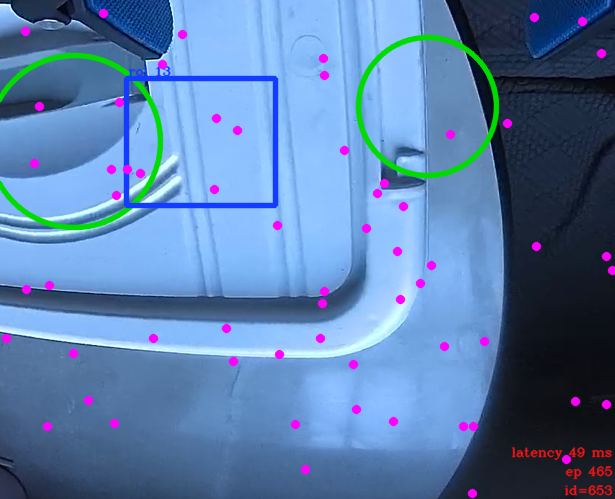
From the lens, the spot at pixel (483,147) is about 358mm away.
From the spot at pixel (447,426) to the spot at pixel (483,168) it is 222mm.
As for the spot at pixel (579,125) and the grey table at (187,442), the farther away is the spot at pixel (579,125).
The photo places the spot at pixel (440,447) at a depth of 456mm.
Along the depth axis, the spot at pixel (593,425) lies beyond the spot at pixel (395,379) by 282mm.
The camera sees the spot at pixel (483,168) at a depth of 362mm.
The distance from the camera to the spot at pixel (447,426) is 447mm.
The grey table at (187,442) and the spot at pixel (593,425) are 566mm apart.
